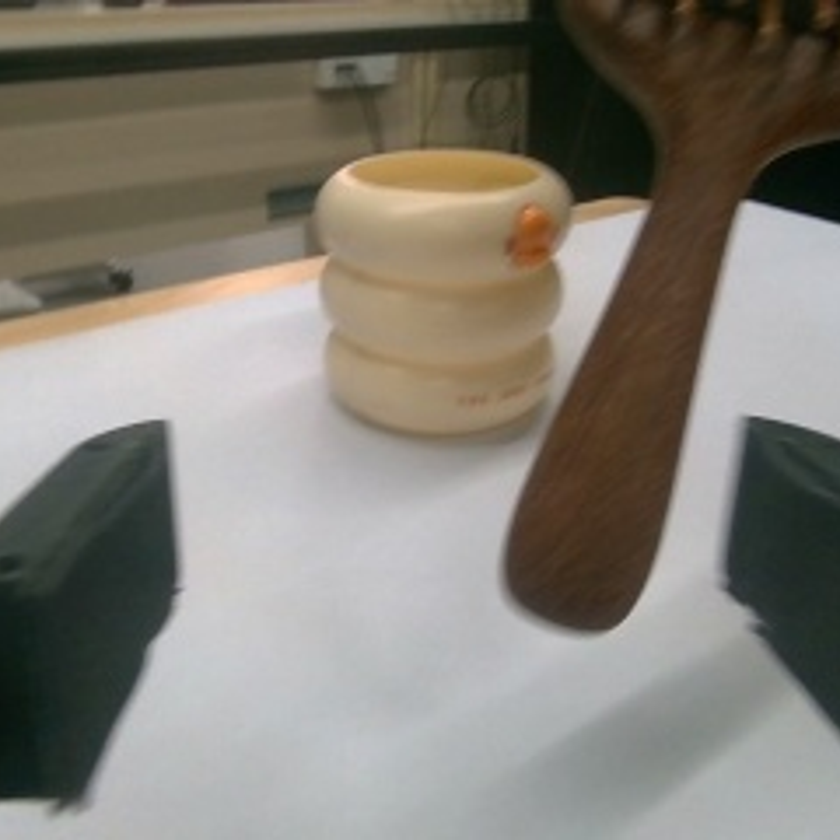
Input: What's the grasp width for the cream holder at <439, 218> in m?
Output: 0.092 m
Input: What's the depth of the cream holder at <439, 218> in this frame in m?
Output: 0.263 m
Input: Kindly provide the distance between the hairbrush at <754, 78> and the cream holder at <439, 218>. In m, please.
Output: 0.124 m
